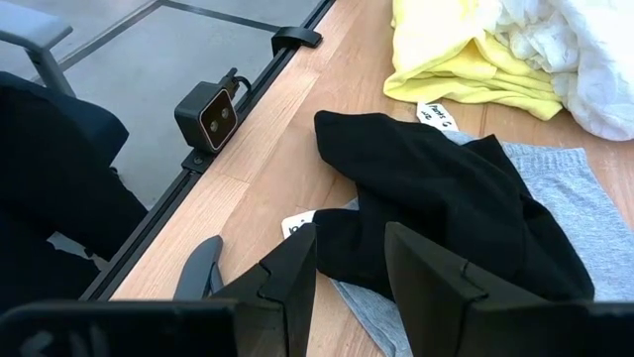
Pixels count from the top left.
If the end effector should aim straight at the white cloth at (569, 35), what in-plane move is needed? 0.218 metres right, 0.078 metres up
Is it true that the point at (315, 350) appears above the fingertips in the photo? No
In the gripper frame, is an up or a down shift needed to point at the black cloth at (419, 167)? Down
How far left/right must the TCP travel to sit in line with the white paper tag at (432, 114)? 0.108 metres right
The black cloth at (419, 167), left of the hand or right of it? Right
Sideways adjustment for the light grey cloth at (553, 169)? 0.204 metres right
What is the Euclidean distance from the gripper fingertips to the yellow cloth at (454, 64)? Approx. 0.288 metres
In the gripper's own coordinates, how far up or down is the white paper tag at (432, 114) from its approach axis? 0.003 metres up
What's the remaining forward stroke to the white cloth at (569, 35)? Approx. 0.222 metres
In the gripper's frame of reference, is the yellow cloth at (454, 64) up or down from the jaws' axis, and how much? 0.052 metres up
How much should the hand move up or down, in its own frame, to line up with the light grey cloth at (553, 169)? 0.036 metres down
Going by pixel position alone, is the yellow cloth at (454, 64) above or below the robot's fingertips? Above
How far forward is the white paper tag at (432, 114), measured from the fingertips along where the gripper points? Approx. 0.241 metres
